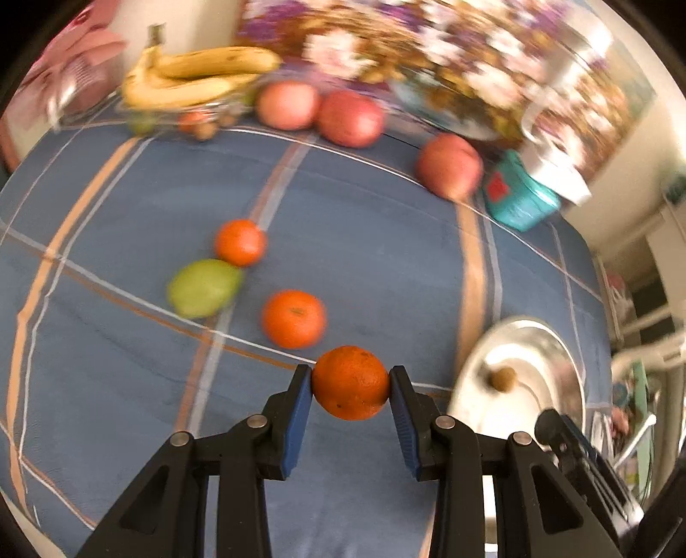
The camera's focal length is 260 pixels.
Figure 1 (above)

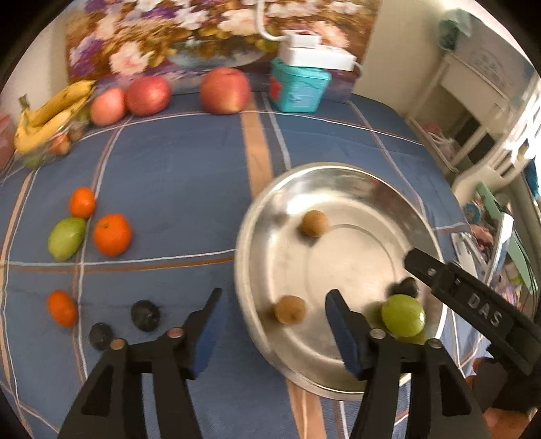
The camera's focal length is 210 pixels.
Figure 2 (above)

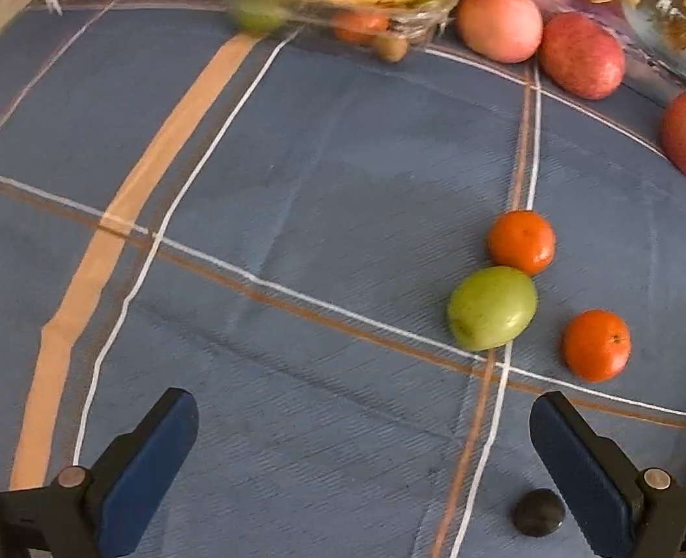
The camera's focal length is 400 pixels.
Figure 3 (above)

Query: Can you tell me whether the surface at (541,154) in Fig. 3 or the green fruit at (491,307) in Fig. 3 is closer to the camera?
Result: The green fruit at (491,307) in Fig. 3.
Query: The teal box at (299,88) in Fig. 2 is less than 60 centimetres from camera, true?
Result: Yes.
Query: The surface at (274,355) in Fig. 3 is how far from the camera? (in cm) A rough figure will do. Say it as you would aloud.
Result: Nineteen centimetres.
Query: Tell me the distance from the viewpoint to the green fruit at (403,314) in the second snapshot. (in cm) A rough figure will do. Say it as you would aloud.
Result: Fifteen centimetres.
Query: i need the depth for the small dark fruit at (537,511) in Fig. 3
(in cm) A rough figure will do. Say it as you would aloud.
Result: Fifteen centimetres.
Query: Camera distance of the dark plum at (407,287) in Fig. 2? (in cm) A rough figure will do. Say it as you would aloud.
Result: Eighteen centimetres.
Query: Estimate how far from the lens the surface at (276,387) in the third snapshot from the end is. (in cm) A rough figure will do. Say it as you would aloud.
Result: Seventeen centimetres.
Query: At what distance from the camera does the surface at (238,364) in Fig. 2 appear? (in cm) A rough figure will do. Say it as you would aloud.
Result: Fourteen centimetres.
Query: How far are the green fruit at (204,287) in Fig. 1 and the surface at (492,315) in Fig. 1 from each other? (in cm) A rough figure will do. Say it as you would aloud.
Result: Twenty-five centimetres.
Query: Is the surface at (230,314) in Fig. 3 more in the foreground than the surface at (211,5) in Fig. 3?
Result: Yes.
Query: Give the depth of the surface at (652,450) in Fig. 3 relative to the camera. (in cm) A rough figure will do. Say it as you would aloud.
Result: Eighteen centimetres.
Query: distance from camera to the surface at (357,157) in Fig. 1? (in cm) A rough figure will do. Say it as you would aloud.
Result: Twenty-seven centimetres.
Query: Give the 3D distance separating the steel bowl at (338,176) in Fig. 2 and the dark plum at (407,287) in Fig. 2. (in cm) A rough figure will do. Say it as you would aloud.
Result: Fourteen centimetres.
